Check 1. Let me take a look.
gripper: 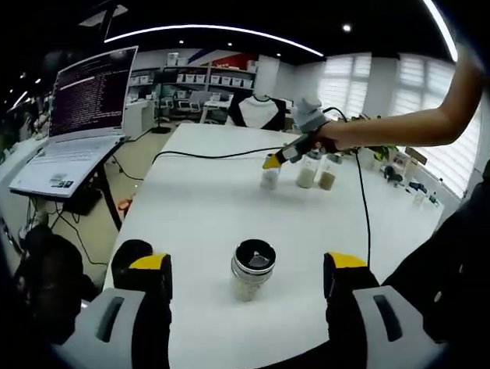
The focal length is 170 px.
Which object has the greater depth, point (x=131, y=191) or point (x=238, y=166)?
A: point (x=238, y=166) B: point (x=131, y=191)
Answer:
B
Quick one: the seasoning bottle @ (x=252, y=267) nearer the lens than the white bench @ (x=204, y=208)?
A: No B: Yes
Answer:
B
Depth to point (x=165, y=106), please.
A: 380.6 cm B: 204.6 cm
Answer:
A
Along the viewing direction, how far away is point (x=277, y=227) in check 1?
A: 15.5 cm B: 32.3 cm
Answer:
B
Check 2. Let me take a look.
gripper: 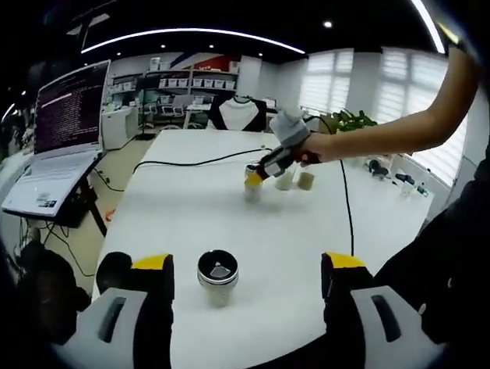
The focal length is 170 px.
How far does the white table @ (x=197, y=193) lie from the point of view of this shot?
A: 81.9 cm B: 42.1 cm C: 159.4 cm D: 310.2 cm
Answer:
B
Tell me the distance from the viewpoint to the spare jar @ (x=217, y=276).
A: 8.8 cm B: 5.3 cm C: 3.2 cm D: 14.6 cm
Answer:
D
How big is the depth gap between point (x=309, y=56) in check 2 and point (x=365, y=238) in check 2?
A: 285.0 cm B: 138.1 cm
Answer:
A
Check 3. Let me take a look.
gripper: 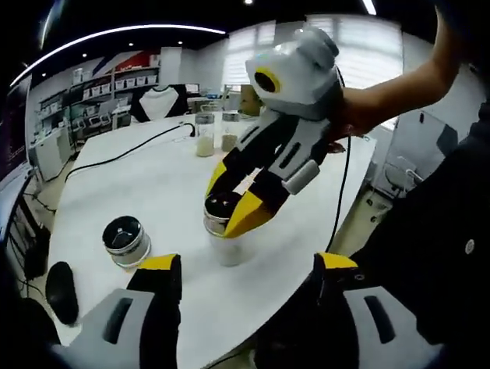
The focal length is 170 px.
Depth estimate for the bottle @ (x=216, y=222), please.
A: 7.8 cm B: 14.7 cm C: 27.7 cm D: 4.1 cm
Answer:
B
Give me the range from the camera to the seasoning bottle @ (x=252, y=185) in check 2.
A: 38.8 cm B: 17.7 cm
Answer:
A
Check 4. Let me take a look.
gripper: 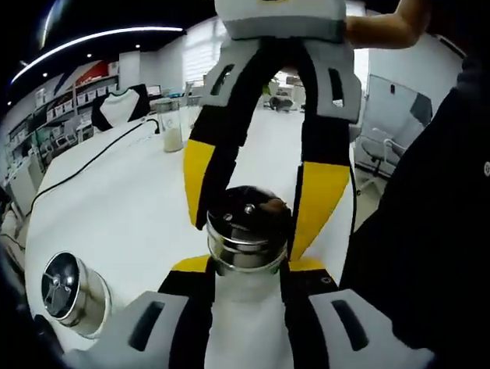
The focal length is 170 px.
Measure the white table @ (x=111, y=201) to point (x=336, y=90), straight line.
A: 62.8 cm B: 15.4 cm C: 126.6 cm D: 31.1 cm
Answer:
D
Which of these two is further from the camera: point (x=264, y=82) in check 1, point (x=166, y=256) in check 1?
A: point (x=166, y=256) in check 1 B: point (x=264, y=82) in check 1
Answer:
B
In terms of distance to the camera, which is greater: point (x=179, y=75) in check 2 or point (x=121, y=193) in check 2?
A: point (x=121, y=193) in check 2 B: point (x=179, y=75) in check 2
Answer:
B
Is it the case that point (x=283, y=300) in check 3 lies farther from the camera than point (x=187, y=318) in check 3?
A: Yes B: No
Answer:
A
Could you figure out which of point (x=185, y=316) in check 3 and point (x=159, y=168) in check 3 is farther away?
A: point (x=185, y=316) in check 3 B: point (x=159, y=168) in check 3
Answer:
B
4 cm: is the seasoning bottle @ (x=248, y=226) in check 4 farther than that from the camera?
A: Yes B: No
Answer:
A
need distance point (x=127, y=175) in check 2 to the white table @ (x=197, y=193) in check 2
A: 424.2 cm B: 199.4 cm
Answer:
B
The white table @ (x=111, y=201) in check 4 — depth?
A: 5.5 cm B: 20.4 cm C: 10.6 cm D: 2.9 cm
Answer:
B
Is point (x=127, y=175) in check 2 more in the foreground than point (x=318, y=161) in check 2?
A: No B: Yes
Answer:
A
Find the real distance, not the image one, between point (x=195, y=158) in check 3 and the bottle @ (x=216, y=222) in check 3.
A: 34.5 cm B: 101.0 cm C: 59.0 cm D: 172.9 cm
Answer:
A
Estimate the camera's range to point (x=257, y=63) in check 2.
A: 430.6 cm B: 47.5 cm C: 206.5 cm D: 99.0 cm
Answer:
A
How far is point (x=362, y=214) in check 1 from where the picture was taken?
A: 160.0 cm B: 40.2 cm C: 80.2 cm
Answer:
B
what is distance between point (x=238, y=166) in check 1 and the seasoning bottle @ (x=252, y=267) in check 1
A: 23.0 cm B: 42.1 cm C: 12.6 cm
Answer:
B
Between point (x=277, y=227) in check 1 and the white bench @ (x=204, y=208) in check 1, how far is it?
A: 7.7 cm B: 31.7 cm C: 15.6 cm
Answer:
C
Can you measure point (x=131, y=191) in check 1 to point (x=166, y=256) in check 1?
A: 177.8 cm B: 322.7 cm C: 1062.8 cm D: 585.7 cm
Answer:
A
